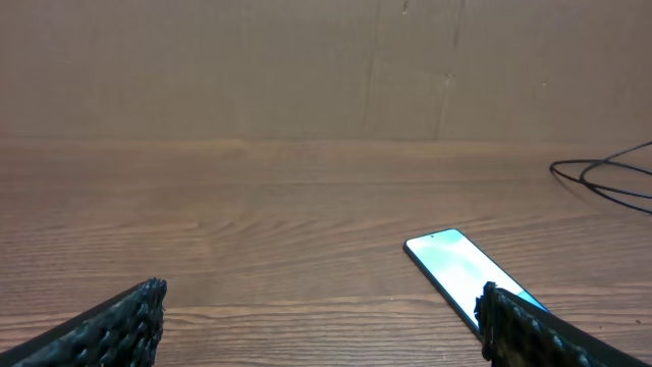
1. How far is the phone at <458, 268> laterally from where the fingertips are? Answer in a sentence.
Measured left/right from the fingertips, the phone at <458, 268> sits 134 mm to the right.
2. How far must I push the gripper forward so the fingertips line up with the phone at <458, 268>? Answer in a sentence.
In the pointing direction, the distance still to close between the jaws and the phone at <458, 268> is 193 mm.
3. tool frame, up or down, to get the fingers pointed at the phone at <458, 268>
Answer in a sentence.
For pointing at the phone at <458, 268>, the required vertical shift in the end effector's frame is down.
